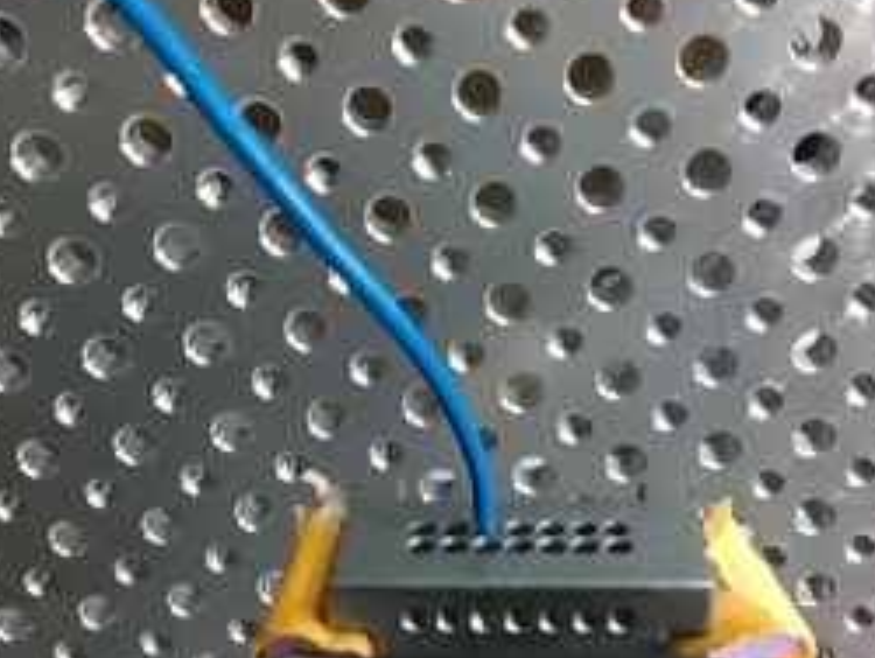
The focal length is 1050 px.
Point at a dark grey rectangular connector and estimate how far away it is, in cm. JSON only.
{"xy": [589, 582], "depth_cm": 11.1}
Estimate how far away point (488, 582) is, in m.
0.112
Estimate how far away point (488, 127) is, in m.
0.192
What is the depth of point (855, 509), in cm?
23.3
